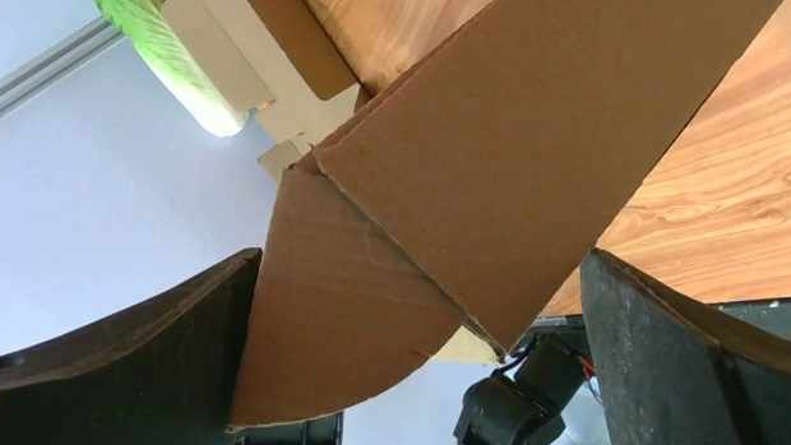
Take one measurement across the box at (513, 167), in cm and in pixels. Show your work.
Real span ≈ 6.0 cm
Edges: (424, 59), (584, 254)
Span in the image = √((584 - 424)² + (254 - 59)²) = 252 px
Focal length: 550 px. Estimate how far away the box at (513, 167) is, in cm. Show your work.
Distance = focal length · real span / span in the image = 550 · 6.0 / 252 = 13.1 cm
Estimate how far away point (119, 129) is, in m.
0.835
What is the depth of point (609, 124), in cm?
13.9
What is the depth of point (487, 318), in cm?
12.0
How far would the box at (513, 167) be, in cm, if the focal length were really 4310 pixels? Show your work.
Distance = focal length · real span / span in the image = 4310 · 6.0 / 252 = 102.6 cm
